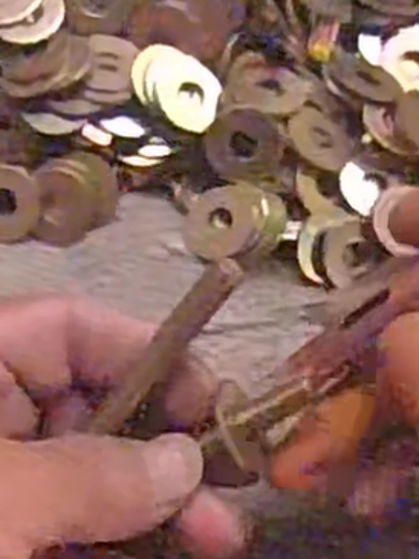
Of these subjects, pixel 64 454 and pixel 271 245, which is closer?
pixel 64 454

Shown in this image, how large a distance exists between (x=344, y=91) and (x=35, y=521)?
163 millimetres

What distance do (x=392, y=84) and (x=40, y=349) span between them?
140 mm

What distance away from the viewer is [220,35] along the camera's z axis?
302 mm

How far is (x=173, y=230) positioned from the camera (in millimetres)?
300

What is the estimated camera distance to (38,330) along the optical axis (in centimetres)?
22.6

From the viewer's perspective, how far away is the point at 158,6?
300 mm

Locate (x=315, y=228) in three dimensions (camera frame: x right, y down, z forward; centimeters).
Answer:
(2.9, -1.4, 29.3)

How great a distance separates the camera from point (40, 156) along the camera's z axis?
29.7 centimetres

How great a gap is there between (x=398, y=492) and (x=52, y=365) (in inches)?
3.22

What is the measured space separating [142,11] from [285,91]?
4.7 centimetres

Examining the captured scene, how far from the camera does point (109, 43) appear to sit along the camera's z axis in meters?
0.295

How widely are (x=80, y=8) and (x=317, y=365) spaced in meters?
0.129

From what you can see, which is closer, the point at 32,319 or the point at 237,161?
the point at 32,319

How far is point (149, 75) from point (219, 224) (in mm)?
45

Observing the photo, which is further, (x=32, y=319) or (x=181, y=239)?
(x=181, y=239)

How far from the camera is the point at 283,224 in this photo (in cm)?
29.3

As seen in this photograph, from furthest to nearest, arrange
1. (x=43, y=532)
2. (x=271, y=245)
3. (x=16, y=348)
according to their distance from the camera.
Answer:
(x=271, y=245)
(x=16, y=348)
(x=43, y=532)

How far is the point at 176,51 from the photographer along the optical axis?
0.966 feet

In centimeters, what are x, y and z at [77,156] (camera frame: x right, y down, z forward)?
(-3.8, -3.5, 29.7)

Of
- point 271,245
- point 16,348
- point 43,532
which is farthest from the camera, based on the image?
point 271,245

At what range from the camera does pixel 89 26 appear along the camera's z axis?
0.969ft

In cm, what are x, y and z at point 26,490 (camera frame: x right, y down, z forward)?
(-3.4, 3.9, 19.8)
